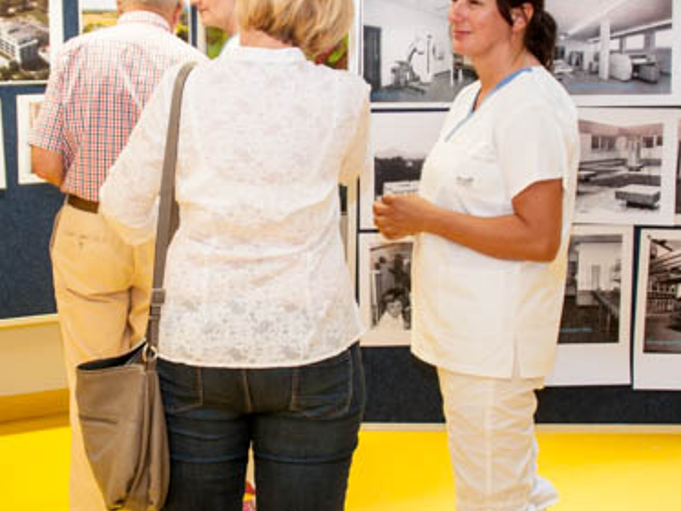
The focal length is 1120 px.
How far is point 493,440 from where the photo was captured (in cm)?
227

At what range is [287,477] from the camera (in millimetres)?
1826

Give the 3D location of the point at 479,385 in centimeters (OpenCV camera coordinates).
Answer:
(27, 26, 226)

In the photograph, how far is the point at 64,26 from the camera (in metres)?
4.01

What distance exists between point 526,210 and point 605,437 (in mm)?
2556

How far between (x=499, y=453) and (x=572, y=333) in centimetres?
74

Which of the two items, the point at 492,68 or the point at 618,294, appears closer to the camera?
the point at 492,68

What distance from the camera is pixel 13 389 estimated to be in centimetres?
456

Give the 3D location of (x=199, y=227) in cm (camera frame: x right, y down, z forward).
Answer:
(-22, -4, 177)

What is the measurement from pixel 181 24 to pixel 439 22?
173 centimetres

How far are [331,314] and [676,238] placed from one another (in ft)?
4.68

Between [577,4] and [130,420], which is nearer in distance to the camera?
[130,420]

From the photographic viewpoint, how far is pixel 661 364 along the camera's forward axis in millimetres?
2991

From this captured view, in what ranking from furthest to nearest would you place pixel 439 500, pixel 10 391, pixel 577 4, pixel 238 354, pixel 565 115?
pixel 10 391, pixel 439 500, pixel 577 4, pixel 565 115, pixel 238 354

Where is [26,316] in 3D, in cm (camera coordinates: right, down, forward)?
(-119, 23, 418)

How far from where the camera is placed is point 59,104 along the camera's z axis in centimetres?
272

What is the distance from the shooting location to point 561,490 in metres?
3.93

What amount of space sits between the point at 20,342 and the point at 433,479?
179 centimetres

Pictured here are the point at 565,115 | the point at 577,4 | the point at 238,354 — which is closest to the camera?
the point at 238,354

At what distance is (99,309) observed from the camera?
284 cm

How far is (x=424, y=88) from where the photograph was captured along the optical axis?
2789 mm

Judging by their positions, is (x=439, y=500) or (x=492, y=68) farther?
(x=439, y=500)

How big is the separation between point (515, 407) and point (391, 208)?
0.47 meters
